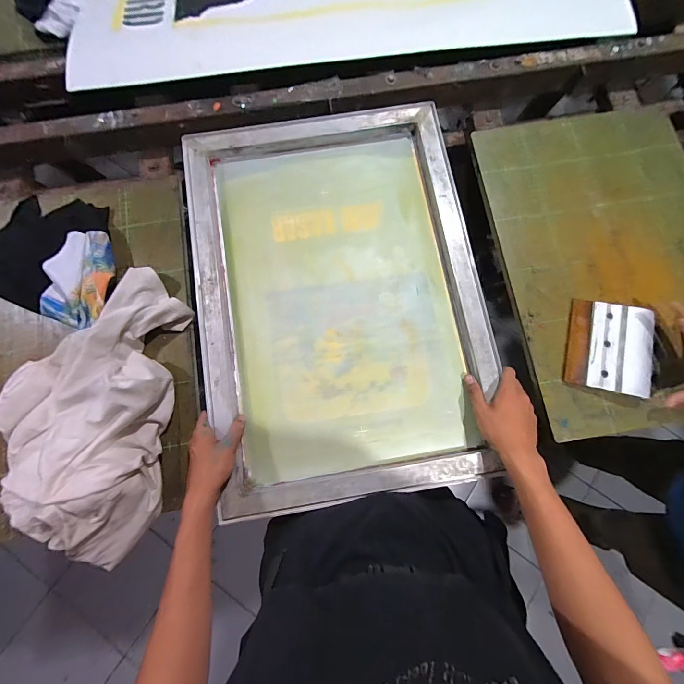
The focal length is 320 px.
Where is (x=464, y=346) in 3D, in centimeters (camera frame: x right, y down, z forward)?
(20.5, 0.7, 54.6)

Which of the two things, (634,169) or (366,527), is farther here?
(634,169)

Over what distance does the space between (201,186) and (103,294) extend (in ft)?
0.81

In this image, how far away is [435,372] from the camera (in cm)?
55.1

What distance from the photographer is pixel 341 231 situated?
59.6 centimetres

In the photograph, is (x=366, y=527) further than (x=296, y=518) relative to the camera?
No

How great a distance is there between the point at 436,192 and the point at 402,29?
1.139 ft

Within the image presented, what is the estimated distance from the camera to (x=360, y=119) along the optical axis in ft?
1.97

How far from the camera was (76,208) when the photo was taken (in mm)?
608

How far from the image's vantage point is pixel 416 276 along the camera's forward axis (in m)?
0.58

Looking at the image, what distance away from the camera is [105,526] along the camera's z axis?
0.46 meters

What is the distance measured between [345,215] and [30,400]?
58.8 centimetres

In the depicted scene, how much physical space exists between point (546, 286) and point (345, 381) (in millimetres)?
397

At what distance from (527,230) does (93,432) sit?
79.2cm

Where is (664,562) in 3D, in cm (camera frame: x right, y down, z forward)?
(75.1, 51.3, 75.7)

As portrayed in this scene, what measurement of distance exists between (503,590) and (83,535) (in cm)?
56.2

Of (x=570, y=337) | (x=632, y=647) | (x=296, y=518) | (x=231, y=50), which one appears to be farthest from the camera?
(x=231, y=50)

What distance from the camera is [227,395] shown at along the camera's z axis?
20.23 inches

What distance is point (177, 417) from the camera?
0.54 m

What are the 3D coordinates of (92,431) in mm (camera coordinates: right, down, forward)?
(-346, 124, 451)

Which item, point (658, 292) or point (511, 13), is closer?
point (658, 292)

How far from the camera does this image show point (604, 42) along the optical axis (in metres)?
0.64

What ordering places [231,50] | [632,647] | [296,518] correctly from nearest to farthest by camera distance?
[632,647]
[296,518]
[231,50]
